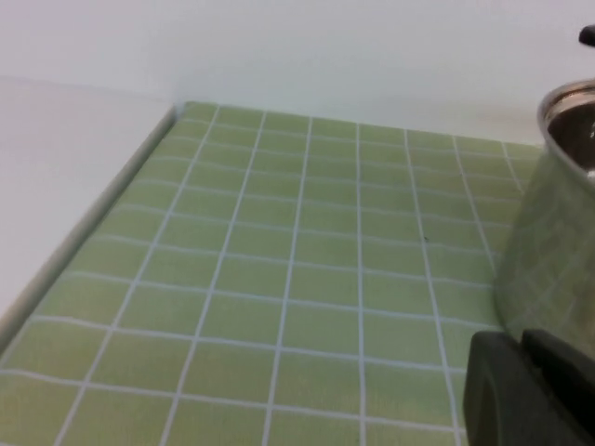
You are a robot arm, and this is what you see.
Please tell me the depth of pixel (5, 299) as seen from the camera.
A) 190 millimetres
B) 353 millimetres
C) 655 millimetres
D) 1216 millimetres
B)
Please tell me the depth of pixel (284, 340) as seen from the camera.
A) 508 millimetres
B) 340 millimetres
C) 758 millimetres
B)
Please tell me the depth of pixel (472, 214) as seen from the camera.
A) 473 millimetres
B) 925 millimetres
A)
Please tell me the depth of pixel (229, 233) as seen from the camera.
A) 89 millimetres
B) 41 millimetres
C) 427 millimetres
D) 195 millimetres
C)
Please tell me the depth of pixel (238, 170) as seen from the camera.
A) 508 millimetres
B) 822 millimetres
A)
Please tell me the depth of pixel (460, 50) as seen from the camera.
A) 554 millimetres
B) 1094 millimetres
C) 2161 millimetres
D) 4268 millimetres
A)
